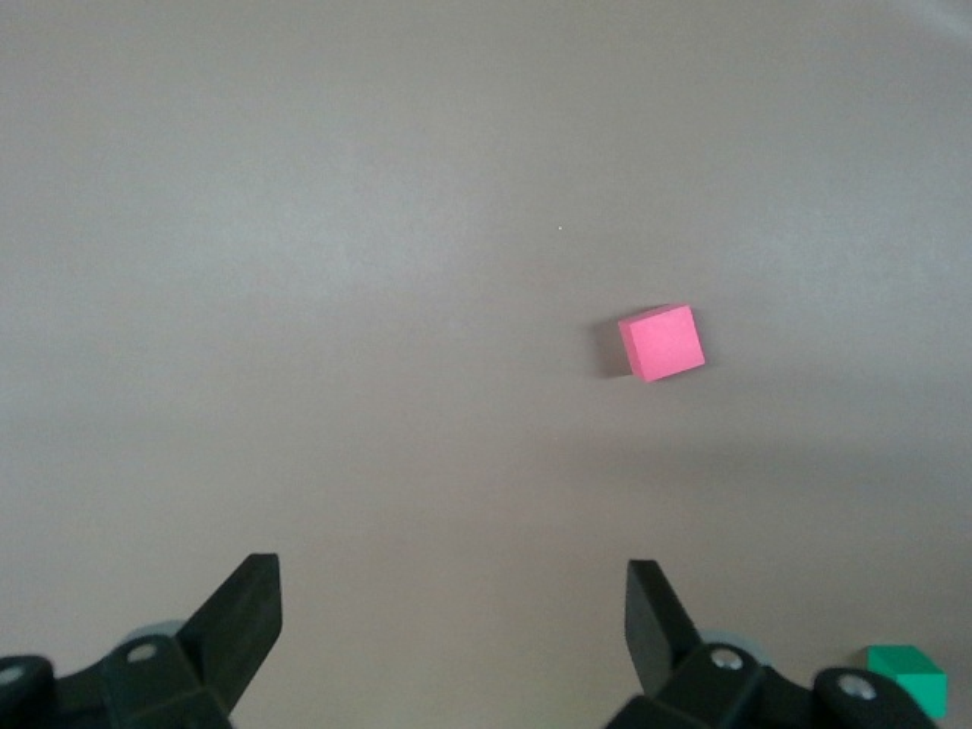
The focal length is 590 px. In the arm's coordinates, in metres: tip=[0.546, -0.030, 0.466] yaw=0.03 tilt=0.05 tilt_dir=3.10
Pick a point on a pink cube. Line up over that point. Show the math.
Pink cube: pixel (661, 342)
Where the gripper would land: (503, 391)
Gap right in the image ≈ 0.153 m
Gap up in the image ≈ 0.052 m
Image right, in the arm's axes = (cos(yaw), sin(yaw)) = (cos(0.03), sin(0.03)) = (1.000, 0.030)
Image up, in the arm's axes = (-sin(yaw), cos(yaw)) = (-0.030, 1.000)
Move = gap right * image right + gap up * image up = 0.153 * (1.000, 0.030) + 0.052 * (-0.030, 1.000) = (0.151, 0.057) m
Target = tip + move = (0.546, -0.030) + (0.151, 0.057) = (0.697, 0.027) m
Length of the move = sqrt(0.151^2 + 0.057^2) = 0.161 m
Lined up before the move (within 0.02 m)? 0.161 >= 0.02, so no
